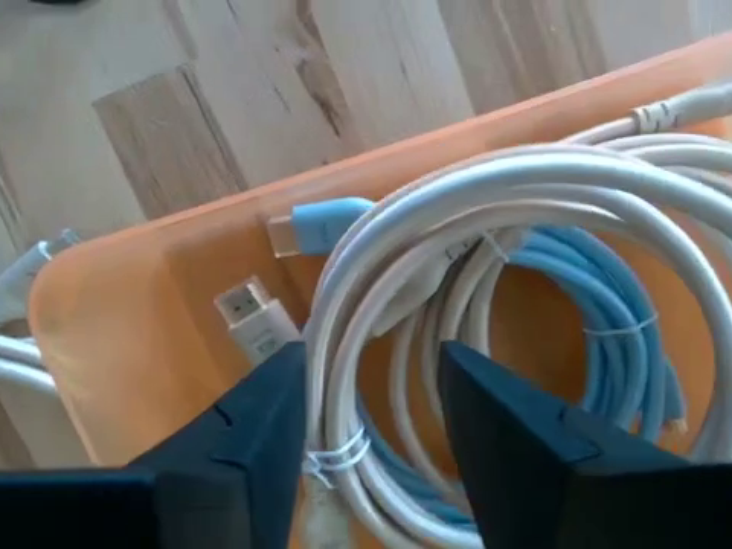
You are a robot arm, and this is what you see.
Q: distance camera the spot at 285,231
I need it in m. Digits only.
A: 0.182
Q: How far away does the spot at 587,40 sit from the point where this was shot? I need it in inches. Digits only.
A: 7.6
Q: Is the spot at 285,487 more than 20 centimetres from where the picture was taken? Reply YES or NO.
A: NO
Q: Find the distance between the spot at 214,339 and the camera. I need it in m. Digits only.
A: 0.193
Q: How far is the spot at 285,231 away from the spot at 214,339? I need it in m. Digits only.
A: 0.053
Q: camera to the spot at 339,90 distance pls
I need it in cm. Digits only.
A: 18.8
